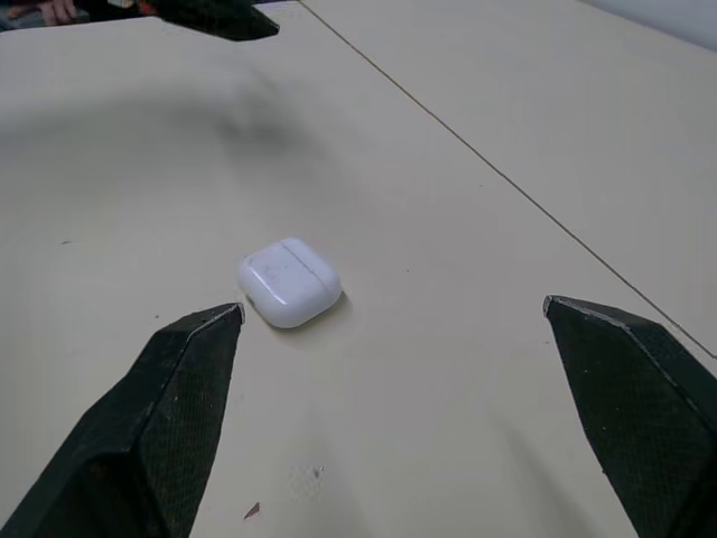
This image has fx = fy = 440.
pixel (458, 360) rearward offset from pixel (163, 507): 0.16 m.
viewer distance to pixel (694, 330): 0.24 m.
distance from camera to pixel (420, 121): 0.41 m.
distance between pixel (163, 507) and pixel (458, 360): 0.18 m.
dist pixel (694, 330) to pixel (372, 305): 0.18 m.
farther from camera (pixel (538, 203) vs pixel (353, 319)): Pixel (538, 203).
